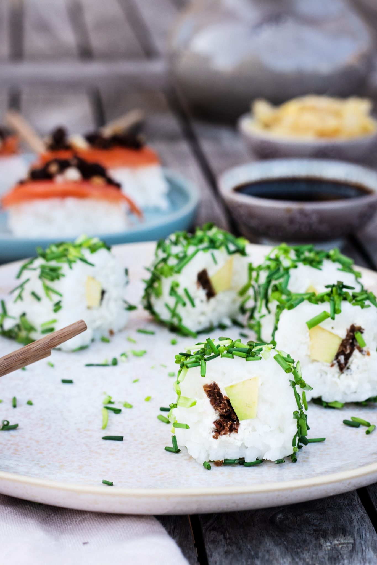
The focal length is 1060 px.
How far is the sushi roll located at (238,403) located from the salmon topped sushi located at (117,161)? Use a full sentence. Answer: Going straight from the sushi roll located at (238,403) to the salmon topped sushi located at (117,161) covers 231mm.
Need depth of the salmon topped sushi located at (117,161) from the camera. Use a full sentence. Answer: The salmon topped sushi located at (117,161) appears at a camera distance of 522mm.
Is the sushi roll located at (238,403) farther from the camera than pixel (365,245)? Answer: No
Compute the depth of pixel (85,251) in camera coordinates. Tell me briefly. Answer: The range from the camera to pixel (85,251) is 382mm.
What's the depth to pixel (233,419)? Use a full sentence. Answer: From where the picture was taken, pixel (233,419) is about 320mm away.
camera to pixel (310,82) distance pls
Tell me briefly. Answer: Pixel (310,82) is at a depth of 597mm.
